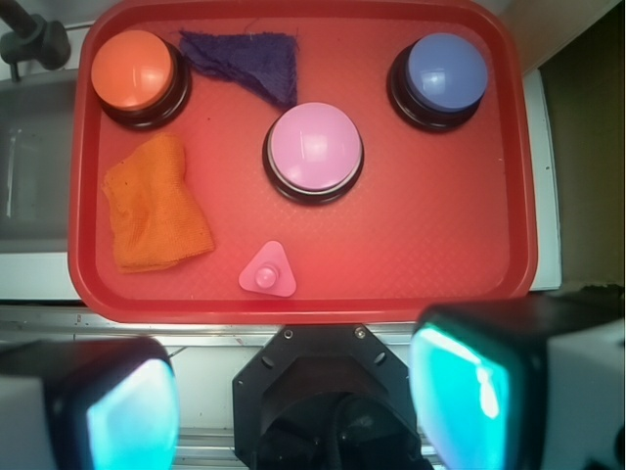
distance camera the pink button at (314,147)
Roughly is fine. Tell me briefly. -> I'd estimate 254 millimeters.
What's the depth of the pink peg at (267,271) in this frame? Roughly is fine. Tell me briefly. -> Depth: 268 millimeters.
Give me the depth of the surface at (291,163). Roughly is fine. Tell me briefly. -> 253 millimeters from the camera.
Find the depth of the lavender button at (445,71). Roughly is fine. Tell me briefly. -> I'd estimate 260 millimeters.
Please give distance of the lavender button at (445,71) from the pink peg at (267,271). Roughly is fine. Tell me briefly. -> My estimate is 223 millimeters.
